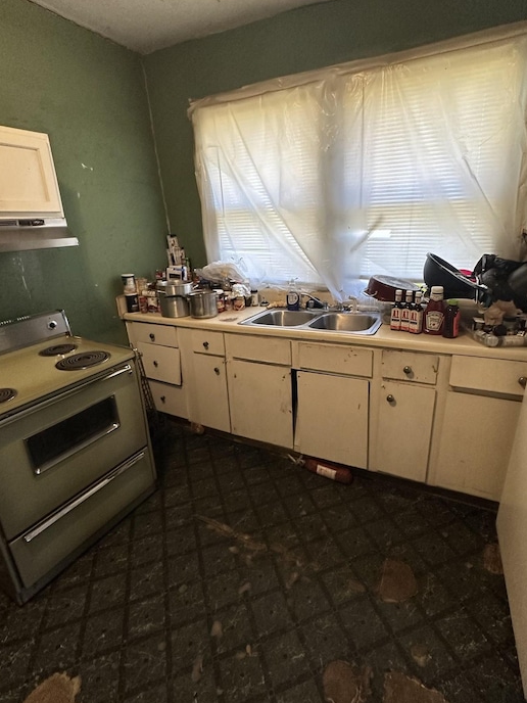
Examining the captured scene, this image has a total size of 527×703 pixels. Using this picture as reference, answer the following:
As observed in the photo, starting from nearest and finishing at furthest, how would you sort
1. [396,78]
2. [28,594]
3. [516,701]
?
[516,701], [28,594], [396,78]

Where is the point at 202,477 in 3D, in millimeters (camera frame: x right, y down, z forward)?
(-351, 727, 2069)

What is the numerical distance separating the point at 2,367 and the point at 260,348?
4.10 feet

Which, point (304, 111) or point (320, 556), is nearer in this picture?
point (320, 556)

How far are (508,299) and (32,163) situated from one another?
227cm

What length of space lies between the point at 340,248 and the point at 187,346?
1140 millimetres

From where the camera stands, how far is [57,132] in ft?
6.37

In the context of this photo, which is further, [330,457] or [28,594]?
[330,457]

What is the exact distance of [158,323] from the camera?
2270mm

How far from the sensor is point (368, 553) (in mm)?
1564

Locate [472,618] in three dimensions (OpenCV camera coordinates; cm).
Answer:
(76, 97, 130)

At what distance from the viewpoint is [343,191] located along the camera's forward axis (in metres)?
2.03

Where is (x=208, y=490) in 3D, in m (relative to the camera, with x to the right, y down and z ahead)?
(-0.30, 0.76, 1.97)

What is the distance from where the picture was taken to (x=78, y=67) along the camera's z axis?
198 cm

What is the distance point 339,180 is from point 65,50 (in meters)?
1.72

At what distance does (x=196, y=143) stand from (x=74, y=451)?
2.08 meters

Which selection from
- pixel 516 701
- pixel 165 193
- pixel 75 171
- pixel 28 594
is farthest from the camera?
pixel 165 193

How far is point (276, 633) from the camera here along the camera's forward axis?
1.30 meters

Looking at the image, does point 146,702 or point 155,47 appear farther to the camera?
point 155,47

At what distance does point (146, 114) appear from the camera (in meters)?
2.43

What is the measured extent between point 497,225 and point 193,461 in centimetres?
215

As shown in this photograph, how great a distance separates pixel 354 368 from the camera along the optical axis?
175 centimetres

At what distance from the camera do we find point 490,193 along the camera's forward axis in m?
1.68
